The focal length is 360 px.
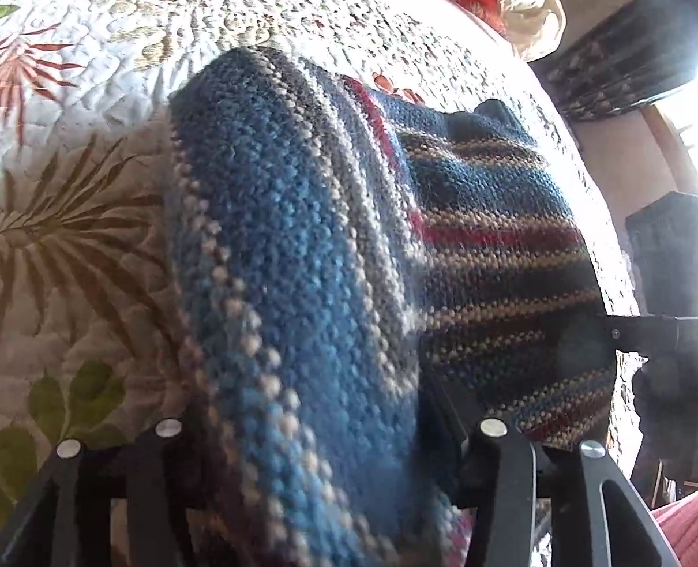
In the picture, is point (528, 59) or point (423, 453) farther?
point (528, 59)

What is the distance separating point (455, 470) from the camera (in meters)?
0.076

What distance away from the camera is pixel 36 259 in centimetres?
8.7

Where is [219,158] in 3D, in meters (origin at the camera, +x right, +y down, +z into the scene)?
(-0.033, -0.032, 0.081)

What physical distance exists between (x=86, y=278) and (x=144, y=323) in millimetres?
27

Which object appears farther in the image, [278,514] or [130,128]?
[130,128]

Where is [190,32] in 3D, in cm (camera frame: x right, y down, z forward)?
(-8.7, -14.0, 14.6)

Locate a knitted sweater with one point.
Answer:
[305, 255]

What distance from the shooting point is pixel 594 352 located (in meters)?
0.131

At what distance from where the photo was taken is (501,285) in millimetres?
133

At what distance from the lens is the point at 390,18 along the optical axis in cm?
31.2

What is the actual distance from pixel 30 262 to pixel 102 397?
5.5 cm

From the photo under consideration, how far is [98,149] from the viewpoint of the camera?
0.107 metres

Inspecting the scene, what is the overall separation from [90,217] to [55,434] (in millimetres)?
78

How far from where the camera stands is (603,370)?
127 millimetres

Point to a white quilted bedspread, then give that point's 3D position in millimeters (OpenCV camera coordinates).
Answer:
(40, 242), at (-109, -14, 89)

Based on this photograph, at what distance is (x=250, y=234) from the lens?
0.076 m

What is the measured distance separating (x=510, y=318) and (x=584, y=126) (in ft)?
7.943

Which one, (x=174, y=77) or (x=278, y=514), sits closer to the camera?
(x=278, y=514)
